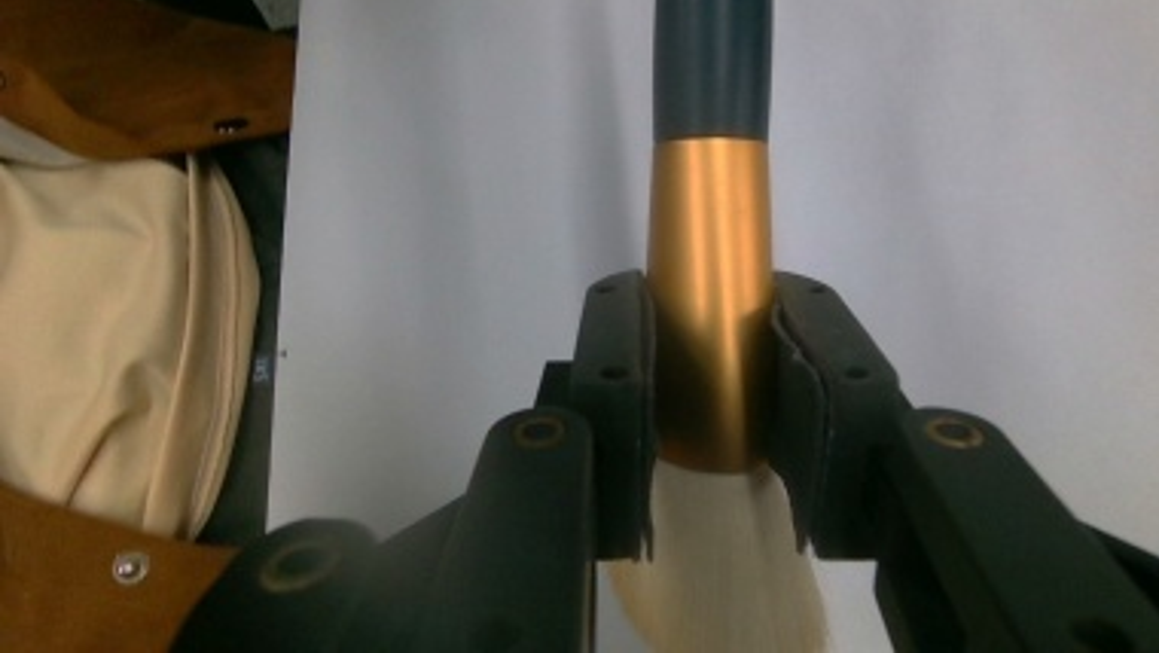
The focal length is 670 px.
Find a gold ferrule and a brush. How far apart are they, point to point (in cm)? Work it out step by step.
Gold ferrule: at (712, 202), depth ≈ 7.9 cm
Brush: at (721, 596), depth ≈ 7.7 cm
Difference in the image plane ≈ 4.6 cm
Depth difference = 7.9 - 7.7 = 0.2 cm
Straight-line distance = sqrt(difference in the image plane^2 + depth difference^2) = sqrt(4.6^2 + 0.2^2) = 4.6 cm
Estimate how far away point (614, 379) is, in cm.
6.9
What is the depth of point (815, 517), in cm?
7.0
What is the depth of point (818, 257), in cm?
19.5
